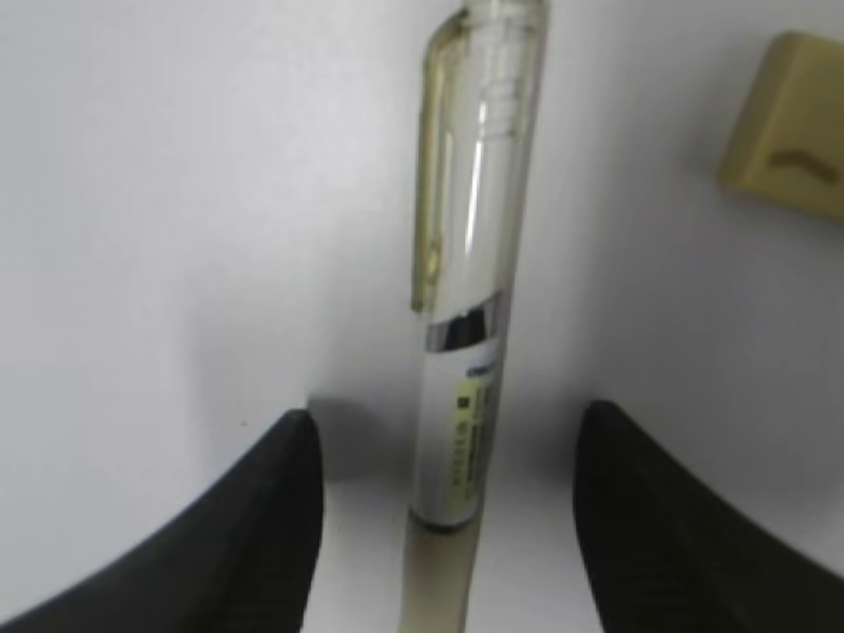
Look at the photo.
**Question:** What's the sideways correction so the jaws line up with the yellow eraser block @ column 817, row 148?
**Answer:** Measured left/right from the fingertips, the yellow eraser block @ column 817, row 148 sits 46 mm to the right.

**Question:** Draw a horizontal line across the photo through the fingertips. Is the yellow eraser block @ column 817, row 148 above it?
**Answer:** Yes.

